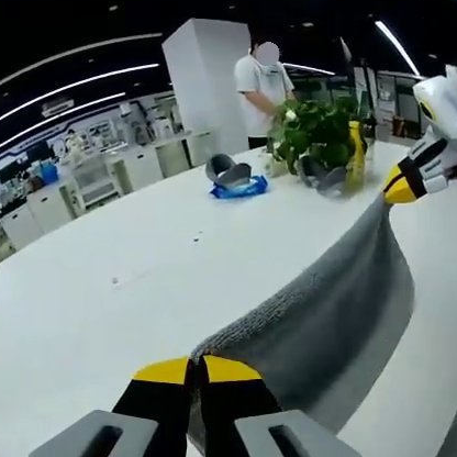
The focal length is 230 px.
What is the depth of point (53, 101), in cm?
404.5
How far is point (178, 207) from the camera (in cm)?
71.5
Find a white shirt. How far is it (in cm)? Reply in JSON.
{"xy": [270, 81], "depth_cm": 126.3}
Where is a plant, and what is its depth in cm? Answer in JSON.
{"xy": [309, 126], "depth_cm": 58.7}
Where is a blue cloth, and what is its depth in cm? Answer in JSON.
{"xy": [258, 184], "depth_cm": 67.2}
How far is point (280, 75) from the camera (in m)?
1.264
